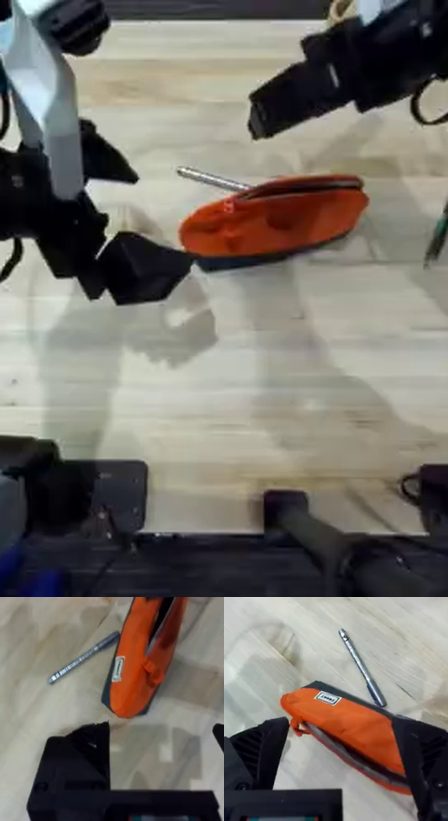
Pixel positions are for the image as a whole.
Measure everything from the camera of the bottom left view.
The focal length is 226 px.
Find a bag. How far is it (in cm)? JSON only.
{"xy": [146, 659], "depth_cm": 27.7}
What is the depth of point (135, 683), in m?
0.28
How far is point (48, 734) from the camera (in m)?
0.36
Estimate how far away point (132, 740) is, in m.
0.35
